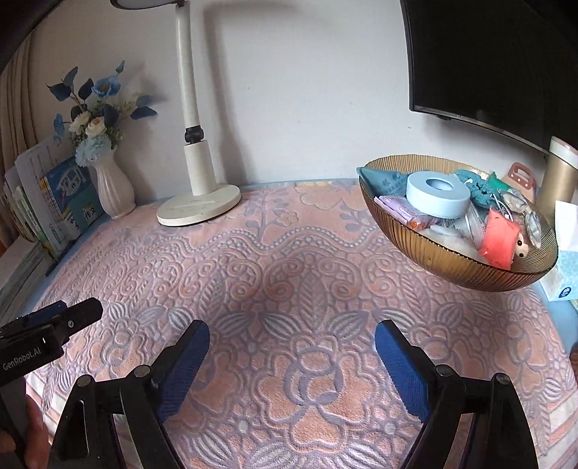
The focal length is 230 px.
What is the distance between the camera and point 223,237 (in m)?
0.30

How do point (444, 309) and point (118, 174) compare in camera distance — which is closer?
point (444, 309)

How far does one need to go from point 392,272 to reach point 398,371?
5.93 inches

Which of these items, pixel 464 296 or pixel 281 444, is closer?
pixel 281 444

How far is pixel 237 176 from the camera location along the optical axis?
473mm

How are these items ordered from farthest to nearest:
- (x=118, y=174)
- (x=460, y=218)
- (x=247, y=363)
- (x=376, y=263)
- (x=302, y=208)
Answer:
(x=118, y=174) > (x=302, y=208) > (x=376, y=263) > (x=460, y=218) > (x=247, y=363)

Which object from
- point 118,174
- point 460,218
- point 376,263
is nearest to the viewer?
point 460,218

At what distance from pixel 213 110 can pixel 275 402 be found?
1.540ft

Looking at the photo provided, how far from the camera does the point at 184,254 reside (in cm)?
27.9

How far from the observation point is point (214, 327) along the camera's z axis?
185mm

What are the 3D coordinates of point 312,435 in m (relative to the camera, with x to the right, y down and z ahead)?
(0.015, 0.126, 0.105)

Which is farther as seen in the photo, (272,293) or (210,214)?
(210,214)

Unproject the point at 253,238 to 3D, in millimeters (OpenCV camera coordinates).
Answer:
(-45, 5, 289)

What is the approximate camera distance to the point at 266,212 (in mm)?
340

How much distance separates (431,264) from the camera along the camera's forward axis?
0.16 meters

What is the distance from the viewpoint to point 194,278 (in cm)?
24.1

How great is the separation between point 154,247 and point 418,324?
1.138 ft

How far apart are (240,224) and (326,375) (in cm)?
23.4

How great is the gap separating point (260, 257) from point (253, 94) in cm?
31.5

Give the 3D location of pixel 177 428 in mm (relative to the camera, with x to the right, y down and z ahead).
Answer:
(-82, 136, 107)

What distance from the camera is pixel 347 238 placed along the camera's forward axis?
0.887ft

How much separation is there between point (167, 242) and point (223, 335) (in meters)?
0.20

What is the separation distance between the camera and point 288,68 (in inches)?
13.43
